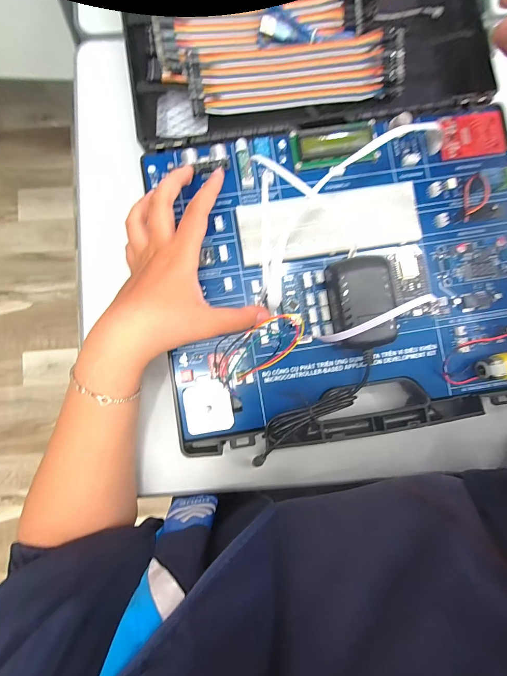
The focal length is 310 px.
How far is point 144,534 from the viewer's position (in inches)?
10.67

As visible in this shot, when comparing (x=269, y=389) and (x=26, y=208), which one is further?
(x=26, y=208)

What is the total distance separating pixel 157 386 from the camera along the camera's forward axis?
1.082ft

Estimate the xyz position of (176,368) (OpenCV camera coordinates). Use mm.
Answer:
(-71, 29, 292)

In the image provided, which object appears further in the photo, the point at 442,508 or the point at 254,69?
the point at 254,69

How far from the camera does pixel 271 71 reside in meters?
0.32

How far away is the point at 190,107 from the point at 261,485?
39.4 centimetres

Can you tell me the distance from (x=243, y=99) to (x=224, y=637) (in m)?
0.43

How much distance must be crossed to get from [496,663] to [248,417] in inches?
7.95

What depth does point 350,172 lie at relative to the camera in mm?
298

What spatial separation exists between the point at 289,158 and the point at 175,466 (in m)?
0.33

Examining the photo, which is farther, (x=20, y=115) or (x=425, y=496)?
(x=20, y=115)

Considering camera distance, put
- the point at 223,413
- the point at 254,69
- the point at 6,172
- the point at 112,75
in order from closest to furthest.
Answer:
1. the point at 223,413
2. the point at 254,69
3. the point at 112,75
4. the point at 6,172

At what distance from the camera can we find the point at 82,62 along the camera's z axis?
34.1cm

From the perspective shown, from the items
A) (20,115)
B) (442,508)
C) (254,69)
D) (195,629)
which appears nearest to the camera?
(195,629)

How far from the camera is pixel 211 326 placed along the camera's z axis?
247 mm

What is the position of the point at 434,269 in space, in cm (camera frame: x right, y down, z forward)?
(17.1, -6.5, 29.6)

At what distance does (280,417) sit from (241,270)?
0.14 m

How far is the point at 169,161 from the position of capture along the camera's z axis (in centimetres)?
29.5

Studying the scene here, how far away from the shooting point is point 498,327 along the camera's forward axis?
0.29m

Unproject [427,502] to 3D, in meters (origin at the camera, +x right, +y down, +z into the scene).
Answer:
(0.124, 0.117, 0.224)

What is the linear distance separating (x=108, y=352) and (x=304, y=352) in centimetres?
16.6

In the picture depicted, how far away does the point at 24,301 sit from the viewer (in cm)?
93.4
